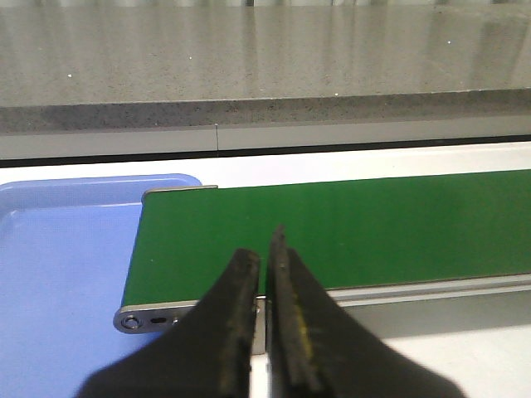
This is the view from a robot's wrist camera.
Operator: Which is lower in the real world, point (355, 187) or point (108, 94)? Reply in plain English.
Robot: It's point (355, 187).
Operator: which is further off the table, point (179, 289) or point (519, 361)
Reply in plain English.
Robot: Point (179, 289) is higher.
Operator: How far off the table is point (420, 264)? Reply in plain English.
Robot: It's 2.8 in up.
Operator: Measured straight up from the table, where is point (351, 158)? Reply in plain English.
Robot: Its height is 0.0 in.
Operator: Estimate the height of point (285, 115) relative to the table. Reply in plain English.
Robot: It's 2.6 in up.
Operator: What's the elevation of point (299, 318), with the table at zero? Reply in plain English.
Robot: It's 10.5 in up.
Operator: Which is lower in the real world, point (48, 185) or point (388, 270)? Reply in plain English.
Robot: It's point (48, 185).
